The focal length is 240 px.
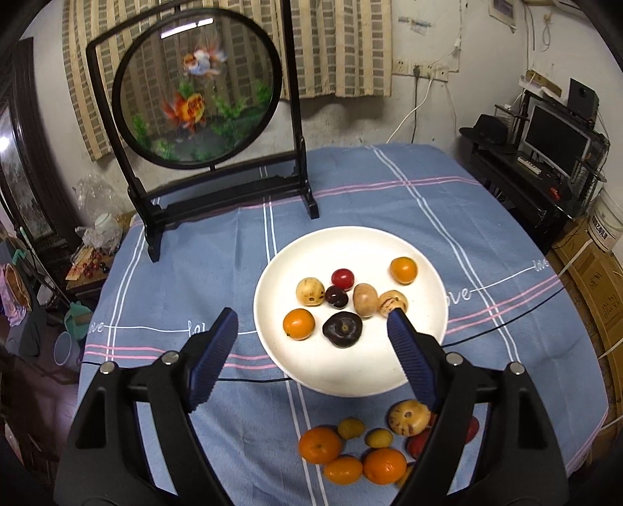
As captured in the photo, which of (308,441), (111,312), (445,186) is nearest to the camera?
(308,441)

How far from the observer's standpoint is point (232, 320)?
10.7 centimetres

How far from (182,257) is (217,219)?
0.365ft

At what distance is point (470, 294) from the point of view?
30.2 centimetres

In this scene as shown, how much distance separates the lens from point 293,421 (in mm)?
218

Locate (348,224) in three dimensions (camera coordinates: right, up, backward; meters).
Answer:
(0.068, 0.042, -0.434)

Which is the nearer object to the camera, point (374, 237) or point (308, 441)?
point (308, 441)

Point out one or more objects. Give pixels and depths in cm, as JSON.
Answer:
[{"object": "white plate", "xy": [428, 268], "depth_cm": 31.5}, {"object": "tablecloth", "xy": [389, 194], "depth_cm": 46.9}]

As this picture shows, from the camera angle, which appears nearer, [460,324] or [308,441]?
[308,441]

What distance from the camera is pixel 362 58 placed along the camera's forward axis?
0.712 m

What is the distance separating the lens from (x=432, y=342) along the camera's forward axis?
8.4 centimetres

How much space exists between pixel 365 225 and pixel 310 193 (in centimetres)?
12.2

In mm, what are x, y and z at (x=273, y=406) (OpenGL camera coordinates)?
(-44, -185, -229)

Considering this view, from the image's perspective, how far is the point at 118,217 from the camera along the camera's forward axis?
99.7cm

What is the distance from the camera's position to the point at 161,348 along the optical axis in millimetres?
274

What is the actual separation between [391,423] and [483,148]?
4.328ft

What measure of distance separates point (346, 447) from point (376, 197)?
1.414ft

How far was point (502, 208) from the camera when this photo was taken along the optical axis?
1.405 ft
